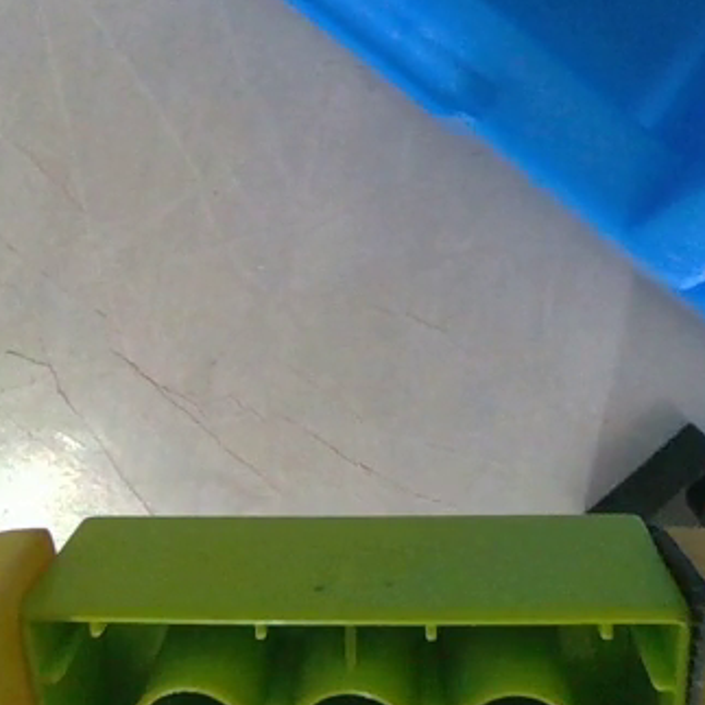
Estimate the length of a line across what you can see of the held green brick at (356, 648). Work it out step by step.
Actual size ~ 6.3 cm
Endpoints: (27, 648), (688, 648)
Size in the image = 688 - 27 = 661 px
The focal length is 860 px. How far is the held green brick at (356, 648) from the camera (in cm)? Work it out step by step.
Distance from the camera = focal length * actual size / size in the image = 860 * 6.3 / 661 = 8.2 cm
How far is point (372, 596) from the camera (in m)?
0.079
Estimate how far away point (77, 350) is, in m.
0.191
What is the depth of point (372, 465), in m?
0.188
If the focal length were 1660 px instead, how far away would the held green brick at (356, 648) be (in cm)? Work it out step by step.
Distance from the camera = focal length * actual size / size in the image = 1660 * 6.3 / 661 = 15.8 cm
